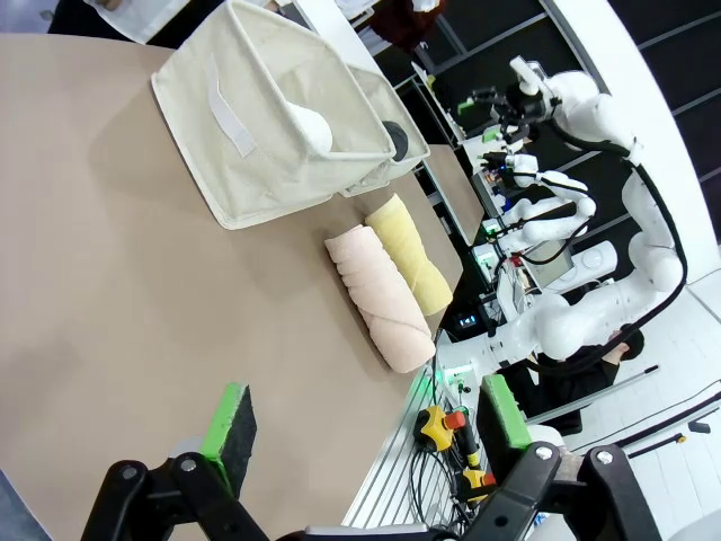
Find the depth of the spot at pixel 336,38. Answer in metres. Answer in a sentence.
From where the picture was taken, the spot at pixel 336,38 is about 1.18 metres away.
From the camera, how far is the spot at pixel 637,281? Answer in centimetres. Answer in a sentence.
The spot at pixel 637,281 appears at a camera distance of 83 centimetres.
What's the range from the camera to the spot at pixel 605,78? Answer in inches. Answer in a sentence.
From the lens, the spot at pixel 605,78 is about 130 inches away.
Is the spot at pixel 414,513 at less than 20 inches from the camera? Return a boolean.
False
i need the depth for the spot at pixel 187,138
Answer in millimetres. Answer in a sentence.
The depth of the spot at pixel 187,138 is 392 millimetres.
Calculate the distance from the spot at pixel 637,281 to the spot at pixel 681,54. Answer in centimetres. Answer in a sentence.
Measured in 3D, the distance from the spot at pixel 637,281 to the spot at pixel 681,54 is 407 centimetres.
